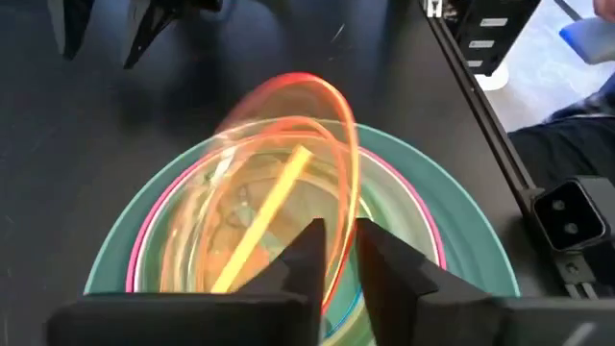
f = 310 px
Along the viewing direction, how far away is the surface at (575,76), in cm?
Approx. 165.2 centimetres
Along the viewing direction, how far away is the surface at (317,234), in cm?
Approx. 8.9 centimetres
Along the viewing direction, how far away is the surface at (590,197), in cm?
Approx. 20.4 centimetres
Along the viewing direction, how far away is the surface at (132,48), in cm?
Approx. 24.8 centimetres
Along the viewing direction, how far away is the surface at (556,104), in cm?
Approx. 152.7 centimetres
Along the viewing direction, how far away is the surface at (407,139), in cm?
Approx. 30.0 centimetres
